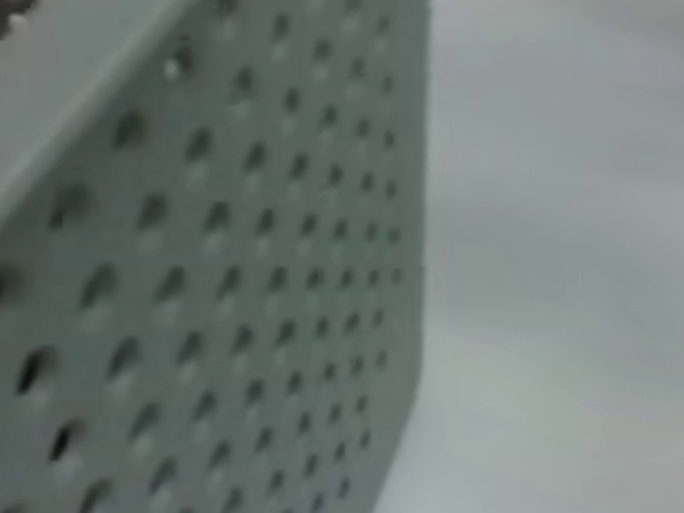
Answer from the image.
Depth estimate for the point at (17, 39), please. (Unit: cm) About 9.4 centimeters.
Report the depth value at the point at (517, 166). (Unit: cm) About 31.1 centimeters.
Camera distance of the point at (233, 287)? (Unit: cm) About 14.2 centimeters.
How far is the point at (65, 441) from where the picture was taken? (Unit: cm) About 11.5 centimeters.
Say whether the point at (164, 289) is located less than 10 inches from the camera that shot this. Yes.
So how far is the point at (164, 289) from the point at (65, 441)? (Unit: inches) About 0.7 inches.
